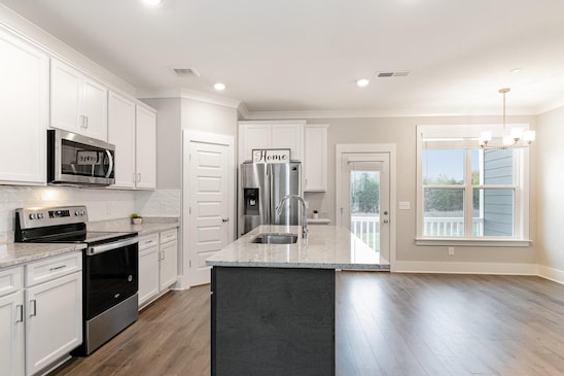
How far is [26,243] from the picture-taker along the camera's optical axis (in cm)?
233

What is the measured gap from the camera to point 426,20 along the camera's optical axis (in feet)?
8.33

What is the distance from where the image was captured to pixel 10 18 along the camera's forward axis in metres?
2.43

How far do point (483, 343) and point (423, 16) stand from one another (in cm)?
270

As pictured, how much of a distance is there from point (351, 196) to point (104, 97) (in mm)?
3768

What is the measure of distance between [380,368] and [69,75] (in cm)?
336

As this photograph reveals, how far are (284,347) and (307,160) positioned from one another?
3652 mm

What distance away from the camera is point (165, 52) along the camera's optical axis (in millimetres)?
3111

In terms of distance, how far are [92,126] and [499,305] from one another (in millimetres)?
4689

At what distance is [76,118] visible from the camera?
2.71 metres

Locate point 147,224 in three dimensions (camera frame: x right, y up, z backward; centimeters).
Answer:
(-172, -47, -397)

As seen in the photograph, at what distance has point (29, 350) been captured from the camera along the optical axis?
6.02ft

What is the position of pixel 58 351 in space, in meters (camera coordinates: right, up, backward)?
(-1.51, -1.11, -2.06)

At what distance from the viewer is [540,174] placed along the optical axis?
4.92 meters

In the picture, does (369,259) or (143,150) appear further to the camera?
(143,150)

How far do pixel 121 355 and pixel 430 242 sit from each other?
4563 mm

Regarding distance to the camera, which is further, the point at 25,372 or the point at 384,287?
the point at 384,287

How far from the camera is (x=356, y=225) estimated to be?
5.21 m

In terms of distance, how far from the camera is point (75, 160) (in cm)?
263

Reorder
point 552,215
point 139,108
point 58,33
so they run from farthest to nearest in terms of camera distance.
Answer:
point 552,215 → point 139,108 → point 58,33

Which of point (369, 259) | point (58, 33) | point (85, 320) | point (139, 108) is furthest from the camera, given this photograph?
point (139, 108)

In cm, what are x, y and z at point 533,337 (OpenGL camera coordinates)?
(221, -131, -270)

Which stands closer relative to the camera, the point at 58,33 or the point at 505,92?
the point at 58,33
